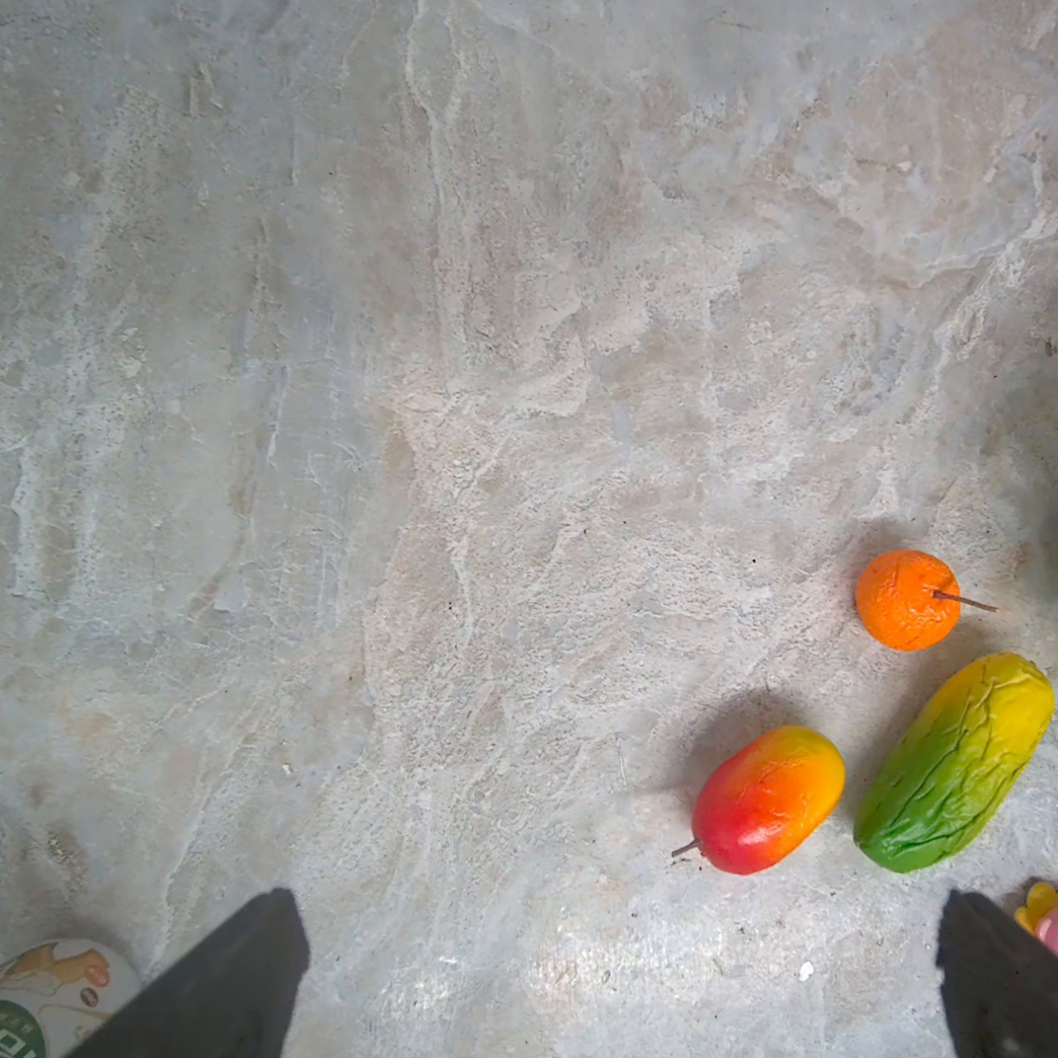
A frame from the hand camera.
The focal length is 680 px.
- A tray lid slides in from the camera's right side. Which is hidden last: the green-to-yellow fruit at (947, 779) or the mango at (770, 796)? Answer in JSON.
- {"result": "the mango"}
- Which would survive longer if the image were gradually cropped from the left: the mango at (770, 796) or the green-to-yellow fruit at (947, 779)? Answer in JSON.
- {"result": "the green-to-yellow fruit"}
